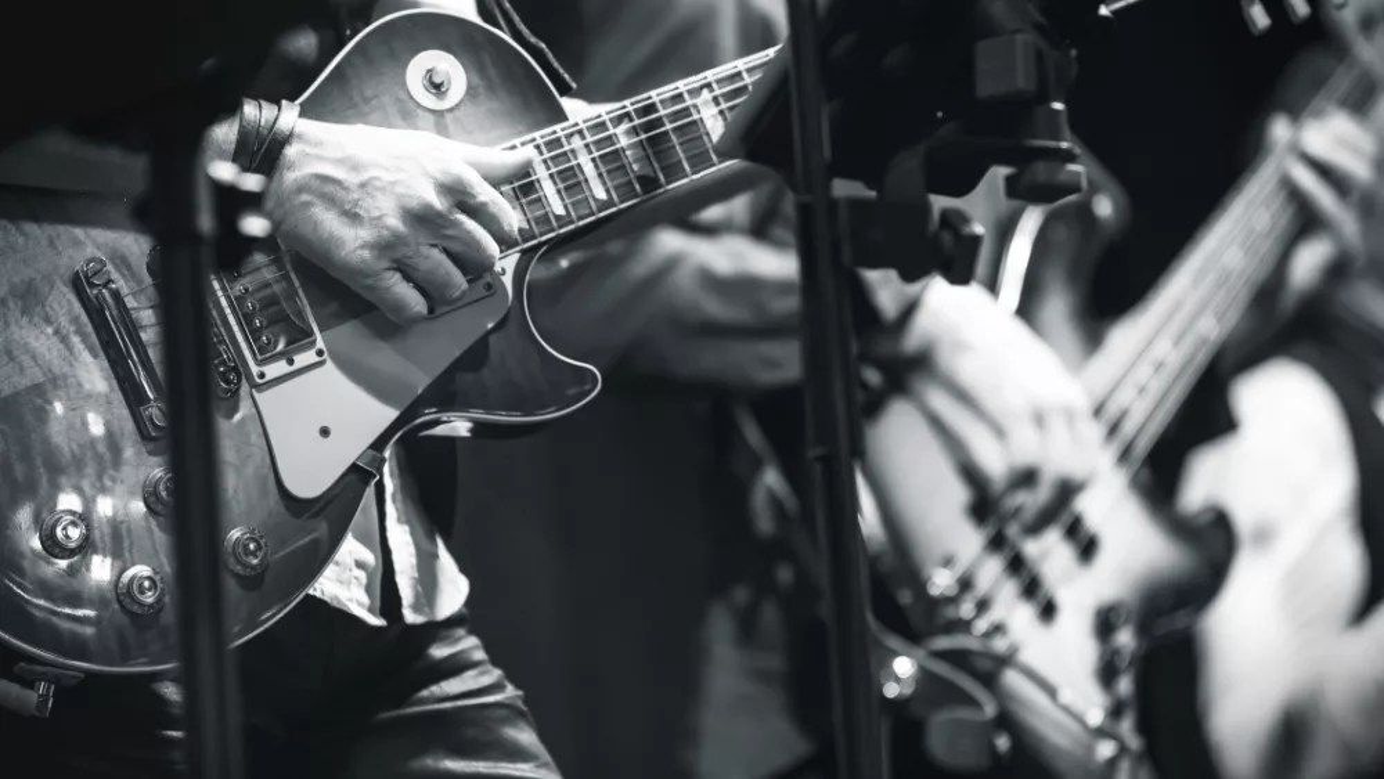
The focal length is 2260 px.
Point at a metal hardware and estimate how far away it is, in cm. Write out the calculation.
Pixel: (123, 346)
Edges: (86, 260), (161, 437)
Apparent size = sqrt((161 - 86)^2 + (437 - 260)^2) = 192 px
Real size: about 10.0 cm
Distance from the camera = focal length * real size / apparent size = 2260 * 10.0 / 192 = 117.7 cm
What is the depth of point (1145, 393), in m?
1.57
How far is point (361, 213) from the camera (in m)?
1.23
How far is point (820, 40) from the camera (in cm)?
106.3
